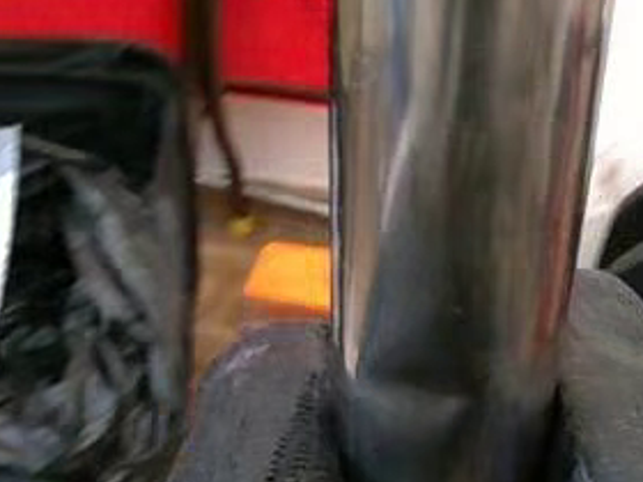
Query: What's the range from the camera to the surface at (460, 473)?
Result: About 0.069 meters
Query: Range to the surface at (109, 407)?
Result: About 0.553 meters
Query: Depth check: which is nearer the camera, the surface at (102, 324) or the surface at (591, 361)?
Result: The surface at (591, 361)
Query: For the log: distance between the surface at (639, 441) and the surface at (591, 361)?
Result: About 0.010 meters
Query: Guess how far the surface at (545, 432) is from the lens.
Result: About 0.071 meters
